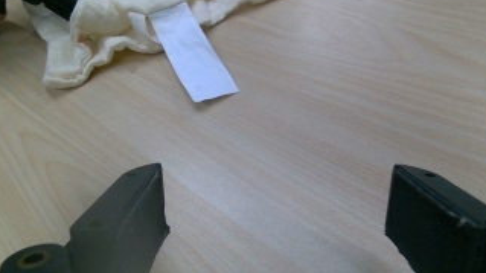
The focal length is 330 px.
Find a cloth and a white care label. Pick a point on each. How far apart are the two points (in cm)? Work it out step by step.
Cloth: pixel (102, 29), depth ≈ 23.3 cm
White care label: pixel (200, 70), depth ≈ 20.7 cm
Difference in the image plane ≈ 8.2 cm
Depth difference = 23.3 - 20.7 = 2.6 cm
Distance = sqrt(difference in the image plane^2 + depth difference^2) = sqrt(8.2^2 + 2.6^2) = 8.6 cm
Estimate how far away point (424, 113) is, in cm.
15.8
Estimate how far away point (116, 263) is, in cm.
6.5
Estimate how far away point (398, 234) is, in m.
0.092
